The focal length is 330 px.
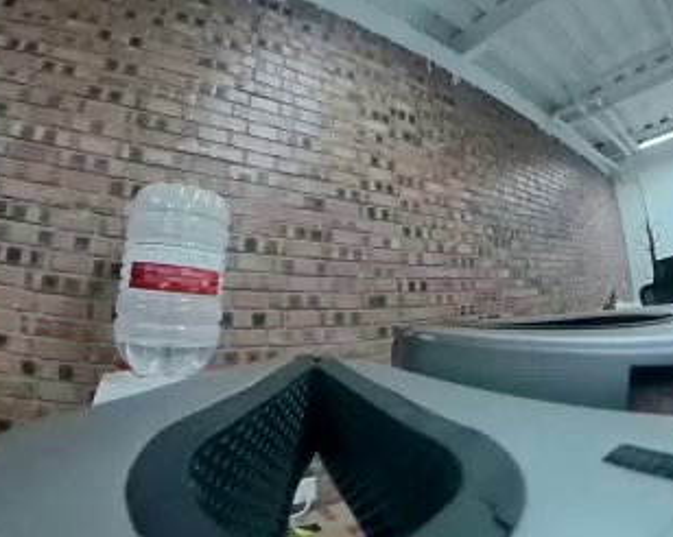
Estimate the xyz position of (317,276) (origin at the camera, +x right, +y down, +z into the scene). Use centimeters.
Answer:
(-6.5, 2.8, 117.4)

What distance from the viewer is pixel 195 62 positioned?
40.12 inches

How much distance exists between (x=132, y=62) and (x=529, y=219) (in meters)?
2.375

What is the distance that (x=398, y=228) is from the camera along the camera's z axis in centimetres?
140.5

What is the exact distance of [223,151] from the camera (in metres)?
1.048

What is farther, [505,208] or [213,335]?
[505,208]

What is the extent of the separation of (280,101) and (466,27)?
1.453 metres

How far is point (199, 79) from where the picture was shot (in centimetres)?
102.1

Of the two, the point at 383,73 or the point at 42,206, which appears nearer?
the point at 42,206

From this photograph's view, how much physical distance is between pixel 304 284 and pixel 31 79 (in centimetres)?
117.0

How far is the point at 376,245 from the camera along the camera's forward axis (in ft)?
4.362

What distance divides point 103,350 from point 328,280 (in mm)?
739

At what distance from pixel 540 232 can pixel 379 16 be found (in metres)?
1.775

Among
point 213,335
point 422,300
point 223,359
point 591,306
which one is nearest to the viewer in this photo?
point 213,335

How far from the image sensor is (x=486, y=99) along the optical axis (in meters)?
2.086

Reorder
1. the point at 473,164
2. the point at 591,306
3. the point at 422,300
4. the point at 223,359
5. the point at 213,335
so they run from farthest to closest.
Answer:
the point at 591,306 → the point at 473,164 → the point at 422,300 → the point at 223,359 → the point at 213,335

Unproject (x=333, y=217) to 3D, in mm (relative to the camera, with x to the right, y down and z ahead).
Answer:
(-12, -193, 1244)

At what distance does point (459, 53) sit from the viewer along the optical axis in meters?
1.774

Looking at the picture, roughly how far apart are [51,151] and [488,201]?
2054 millimetres

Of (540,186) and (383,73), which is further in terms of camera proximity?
(540,186)

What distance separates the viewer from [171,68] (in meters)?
0.968

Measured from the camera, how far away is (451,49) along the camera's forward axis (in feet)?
5.885

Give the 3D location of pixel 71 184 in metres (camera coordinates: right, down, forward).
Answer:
(-0.782, -0.206, 0.786)
